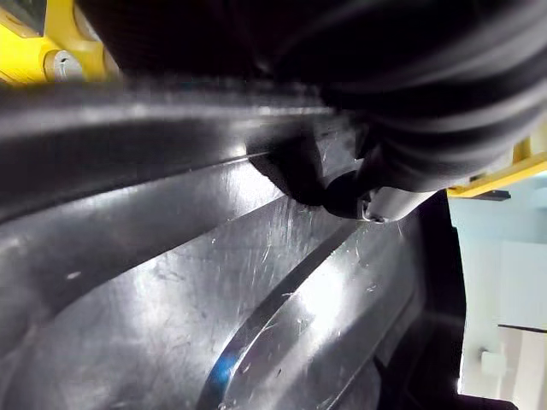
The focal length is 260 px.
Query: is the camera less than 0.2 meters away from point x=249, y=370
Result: Yes
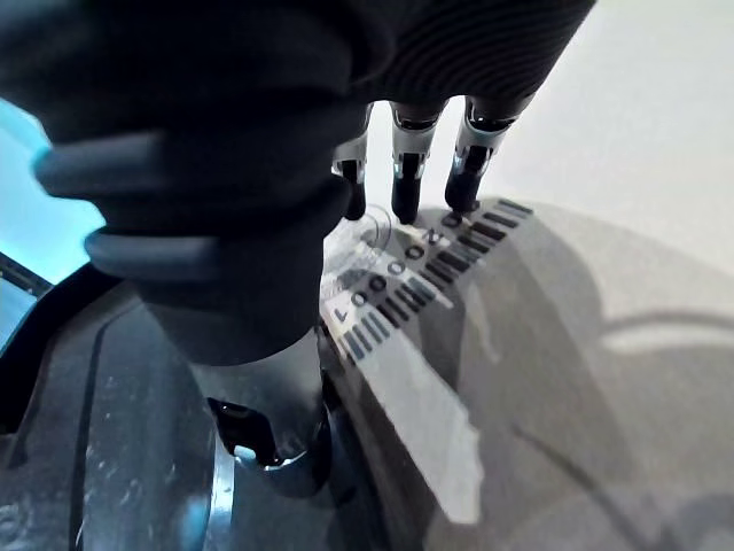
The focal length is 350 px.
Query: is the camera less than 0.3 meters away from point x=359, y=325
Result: Yes
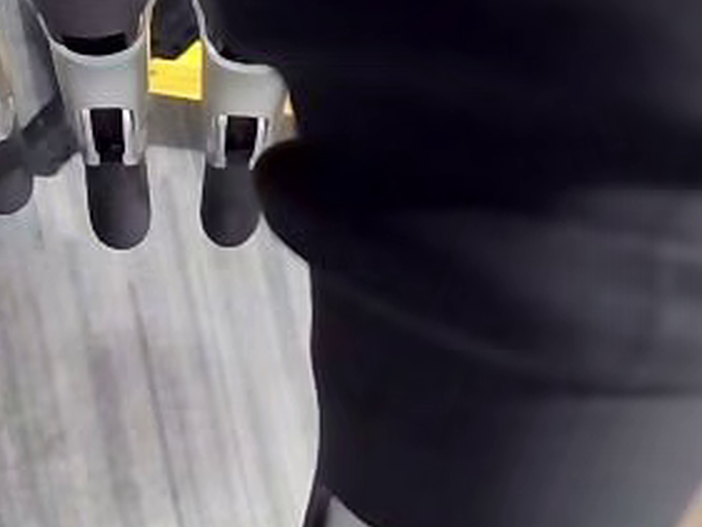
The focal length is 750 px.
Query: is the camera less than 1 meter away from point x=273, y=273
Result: Yes
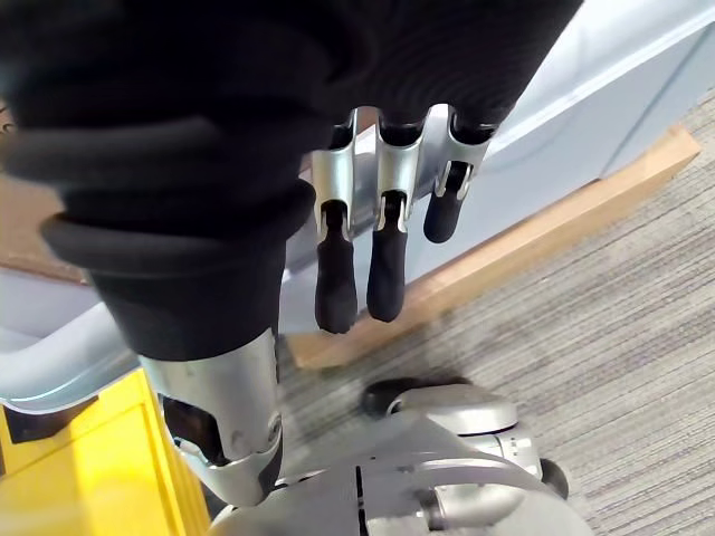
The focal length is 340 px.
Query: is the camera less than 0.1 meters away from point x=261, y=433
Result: Yes
